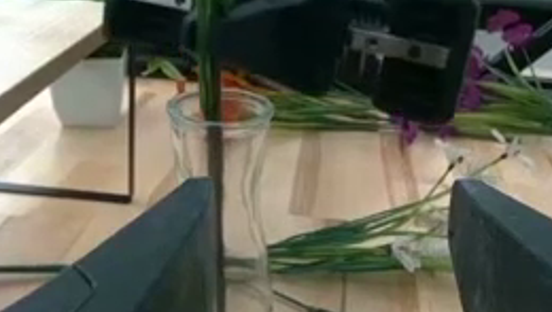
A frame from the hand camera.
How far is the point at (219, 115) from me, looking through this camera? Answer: 0.288 meters
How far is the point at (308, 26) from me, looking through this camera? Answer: 0.296 meters
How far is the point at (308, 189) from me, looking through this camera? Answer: 0.550 meters
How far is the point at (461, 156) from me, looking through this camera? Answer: 0.632 meters
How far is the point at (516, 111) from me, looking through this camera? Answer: 0.684 meters
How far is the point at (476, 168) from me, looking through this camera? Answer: 0.609 meters
